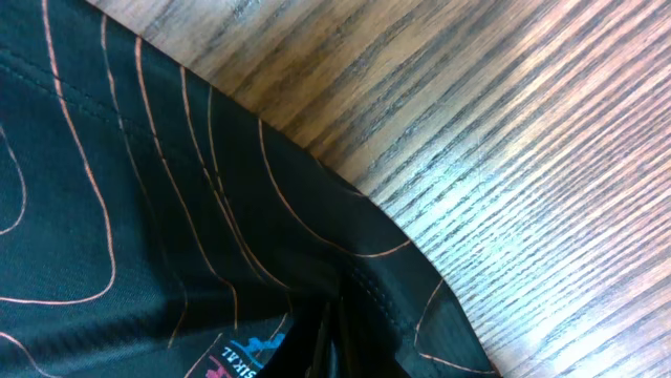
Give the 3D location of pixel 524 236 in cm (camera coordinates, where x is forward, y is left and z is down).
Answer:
(9.1, -5.2, 1.3)

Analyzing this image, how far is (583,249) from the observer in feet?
0.310

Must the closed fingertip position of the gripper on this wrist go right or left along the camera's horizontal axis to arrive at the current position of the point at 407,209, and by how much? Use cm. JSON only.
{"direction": "right", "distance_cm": 1.9}

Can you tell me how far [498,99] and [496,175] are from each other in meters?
0.019

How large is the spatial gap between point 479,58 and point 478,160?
0.076 feet

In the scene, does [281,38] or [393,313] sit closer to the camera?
[281,38]

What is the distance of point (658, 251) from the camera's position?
97 mm

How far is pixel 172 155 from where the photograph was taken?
73 mm

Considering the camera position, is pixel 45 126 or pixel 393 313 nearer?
pixel 45 126

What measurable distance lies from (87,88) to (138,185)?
0.022 metres

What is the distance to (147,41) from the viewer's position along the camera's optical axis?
0.216 feet

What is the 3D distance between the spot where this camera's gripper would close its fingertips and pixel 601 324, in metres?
0.087

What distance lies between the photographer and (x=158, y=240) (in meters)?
0.081

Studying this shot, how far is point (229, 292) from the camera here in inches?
3.51

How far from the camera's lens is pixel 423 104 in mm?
75

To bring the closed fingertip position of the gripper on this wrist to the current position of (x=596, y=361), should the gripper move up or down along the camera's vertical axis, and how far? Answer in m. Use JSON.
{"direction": "down", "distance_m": 0.024}

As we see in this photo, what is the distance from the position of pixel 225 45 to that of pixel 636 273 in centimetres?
12.8

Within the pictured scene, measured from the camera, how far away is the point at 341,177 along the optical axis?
0.079m

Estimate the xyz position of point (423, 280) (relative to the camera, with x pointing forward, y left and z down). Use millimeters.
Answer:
(92, -25, 25)

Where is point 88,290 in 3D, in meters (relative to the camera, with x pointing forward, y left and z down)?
(0.084, 0.061, 0.026)

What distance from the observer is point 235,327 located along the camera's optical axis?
0.093 m

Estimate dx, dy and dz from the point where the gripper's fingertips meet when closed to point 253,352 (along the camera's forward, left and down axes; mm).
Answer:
(1, 22, 12)

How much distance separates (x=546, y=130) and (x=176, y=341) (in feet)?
0.362

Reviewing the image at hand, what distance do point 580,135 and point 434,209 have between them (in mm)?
38
